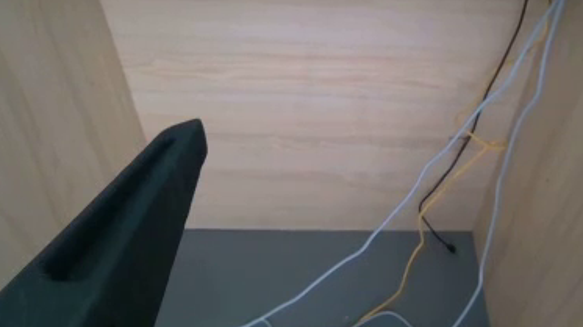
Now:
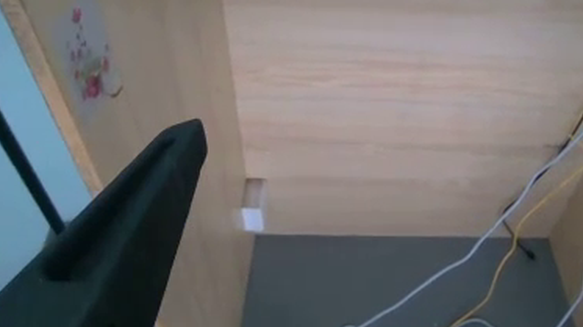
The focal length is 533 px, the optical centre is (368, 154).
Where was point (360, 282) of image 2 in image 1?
[275, 274]
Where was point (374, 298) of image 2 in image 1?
[287, 290]
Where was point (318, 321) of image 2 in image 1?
[227, 312]
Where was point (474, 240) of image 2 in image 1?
[395, 233]
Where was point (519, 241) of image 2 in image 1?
[434, 234]
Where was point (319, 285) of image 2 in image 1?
[234, 277]
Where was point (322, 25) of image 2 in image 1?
[201, 16]
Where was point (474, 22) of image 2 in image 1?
[352, 12]
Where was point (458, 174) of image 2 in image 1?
[368, 166]
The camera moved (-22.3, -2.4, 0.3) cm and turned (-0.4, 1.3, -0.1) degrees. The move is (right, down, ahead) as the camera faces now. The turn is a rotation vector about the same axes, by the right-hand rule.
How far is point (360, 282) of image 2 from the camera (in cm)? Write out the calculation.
In image 1: (275, 274)
Lens distortion: small
Corrected for the turn = (275, 274) rotated by (0.4, -1.3, 0.1) degrees = (262, 270)
Disparity in x = 262 - 360 = -98 px
Pixels from centre = 262 - 368 = -106 px
Depth = (focal length * move right - pixels from centre * move ahead) / disparity = (533 * (-22.3) - (-106) * 0.3) / (-98) = (-11885.9 - (-31.8)) / (-98) = -11854.1 / (-98) = 121.0 cm
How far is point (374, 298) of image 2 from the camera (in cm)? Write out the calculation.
In image 1: (287, 290)
Lens distortion: small
Corrected for the turn = (287, 290) rotated by (0.4, -1.3, 0.1) degrees = (275, 286)
Disparity in x = 275 - 374 = -99 px
Pixels from centre = 275 - 368 = -93 px
Depth = (focal length * move right - pixels from centre * move ahead) / disparity = (533 * (-22.3) - (-93) * 0.3) / (-99) = (-11885.9 - (-27.9)) / (-99) = -11858 / (-99) = 119.8 cm
